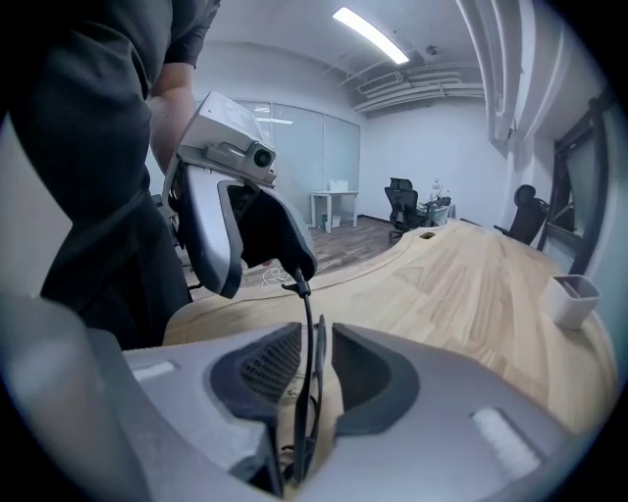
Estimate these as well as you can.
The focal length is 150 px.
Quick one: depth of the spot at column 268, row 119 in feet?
Around 6.7 ft.
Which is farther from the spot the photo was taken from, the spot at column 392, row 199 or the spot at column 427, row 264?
The spot at column 392, row 199.
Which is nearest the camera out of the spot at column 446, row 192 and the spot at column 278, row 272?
The spot at column 278, row 272.
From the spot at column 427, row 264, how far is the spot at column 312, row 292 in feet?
Around 0.9 ft.
